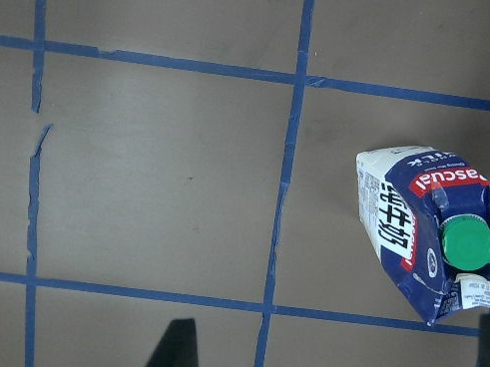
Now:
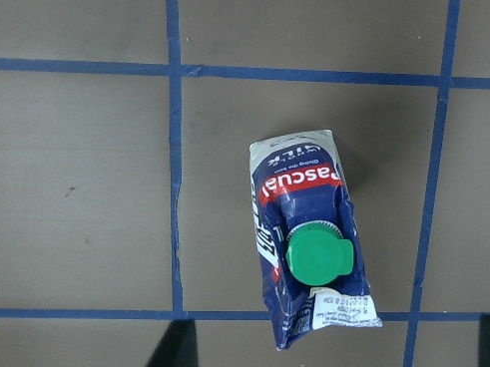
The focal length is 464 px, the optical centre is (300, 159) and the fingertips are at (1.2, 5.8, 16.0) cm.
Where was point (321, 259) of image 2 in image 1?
[473, 247]
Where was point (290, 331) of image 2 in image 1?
[440, 309]
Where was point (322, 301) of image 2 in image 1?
[468, 286]
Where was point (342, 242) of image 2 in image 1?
out of view
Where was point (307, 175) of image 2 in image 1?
[458, 174]
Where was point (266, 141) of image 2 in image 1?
[378, 150]
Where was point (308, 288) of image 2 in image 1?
[456, 273]
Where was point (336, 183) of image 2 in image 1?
[485, 183]
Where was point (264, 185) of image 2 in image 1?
[419, 180]
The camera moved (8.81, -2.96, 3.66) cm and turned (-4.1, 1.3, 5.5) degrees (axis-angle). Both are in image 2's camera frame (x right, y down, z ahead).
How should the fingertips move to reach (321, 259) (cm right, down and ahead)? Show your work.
Same point in image 1: (473, 247)
Lens distortion: small
With the camera's turn undone = (473, 247) rotated by (4.1, -1.3, -5.5) degrees = (465, 196)
Disparity in x = 465 − 321 = 144 px
Pixels from centre = 465 − 300 = 165 px
Depth = (focal length × move right − pixels from centre × move ahead) / disparity = (464 × 8.81 − 165 × 3.66) / 144 = (4087.84 − 603.9) / 144 = 3483.94 / 144 = 24.2 cm
Right of the camera = (x − centre x) × depth / focal length = (321 − 300) × 24.2 / 464 = 1.1 cm
Down from the camera = (y − centre y) × depth / focal length = (259 − 159) × 24.2 / 464 = 5.2 cm
From the fingertips = (right, down, depth) − fingertips = (1.1, 5.2, 24.2) − (1.2, 5.8, 16.0) = (-0.1, -0.6, 8.2) cm
Between the fingers? no
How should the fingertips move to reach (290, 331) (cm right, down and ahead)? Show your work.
Same point in image 1: (440, 309)
Lens distortion: small
With the camera's turn undone = (440, 309) rotated by (4.1, -1.3, -5.5) degrees = (438, 259)
Disparity in x = 438 − 290 = 148 px
Pixels from centre = 438 − 300 = 138 px
Depth = (focal length × move right − pixels from centre × move ahead) / disparity = (464 × 8.81 − 138 × 3.66) / 148 = (4087.84 − 505.08) / 148 = 3582.76 / 148 = 24.2 cm
Right of the camera = (x − centre x) × depth / focal length = (290 − 300) × 24.2 / 464 = -0.5 cm
Down from the camera = (y − centre y) × depth / focal length = (331 − 159) × 24.2 / 464 = 9.0 cm
From the fingertips = (right, down, depth) − fingertips = (-0.5, 9.0, 24.2) − (1.2, 5.8, 16.0) = (-1.7, 3.2, 8.2) cm
Between the fingers? no
